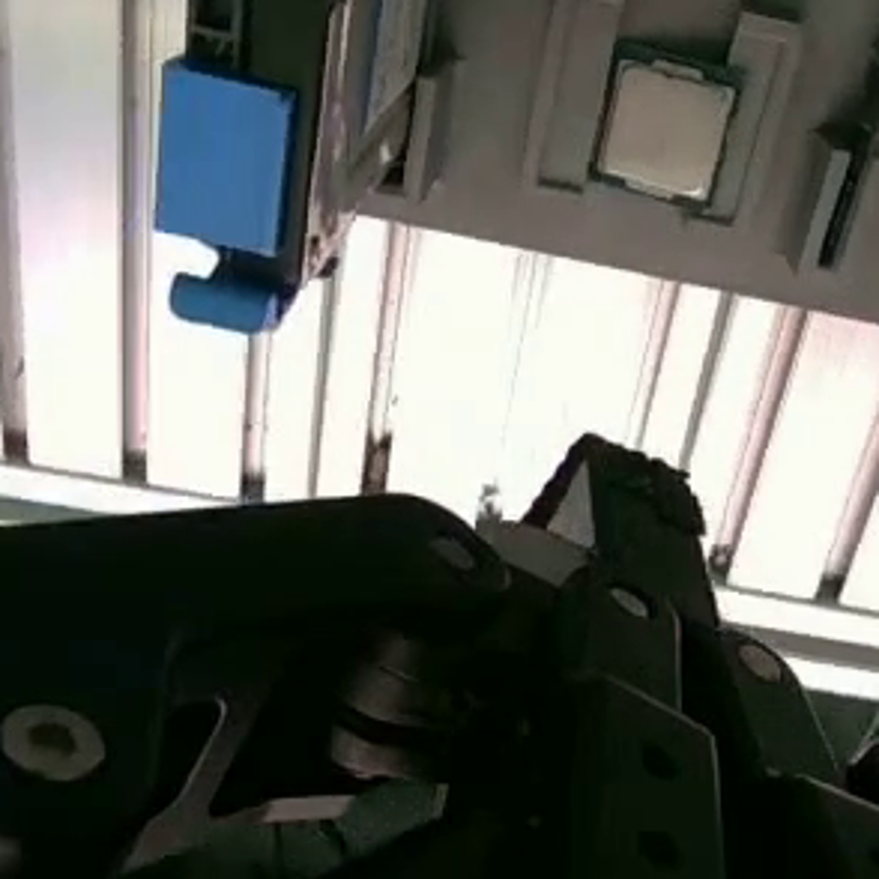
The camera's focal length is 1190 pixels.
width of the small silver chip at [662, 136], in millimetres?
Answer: 31 millimetres
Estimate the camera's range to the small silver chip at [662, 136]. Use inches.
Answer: 12.6 inches
